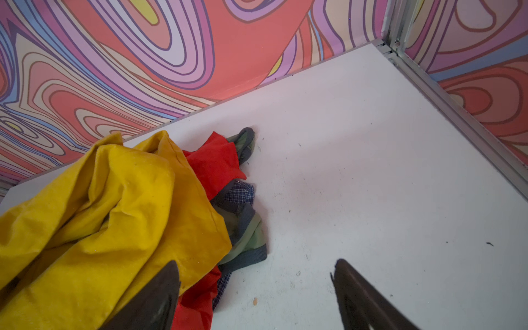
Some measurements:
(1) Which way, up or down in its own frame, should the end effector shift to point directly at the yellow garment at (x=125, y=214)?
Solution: down
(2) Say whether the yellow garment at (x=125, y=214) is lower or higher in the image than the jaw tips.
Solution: higher
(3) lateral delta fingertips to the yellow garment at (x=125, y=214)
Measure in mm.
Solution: left 123
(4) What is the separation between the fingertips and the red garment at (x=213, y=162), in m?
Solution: 0.212
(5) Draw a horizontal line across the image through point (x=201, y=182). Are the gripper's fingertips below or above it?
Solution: below
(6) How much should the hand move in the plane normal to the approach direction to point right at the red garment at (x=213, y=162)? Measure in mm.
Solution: left 60 and down 39
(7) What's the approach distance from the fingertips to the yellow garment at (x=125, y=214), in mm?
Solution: 81
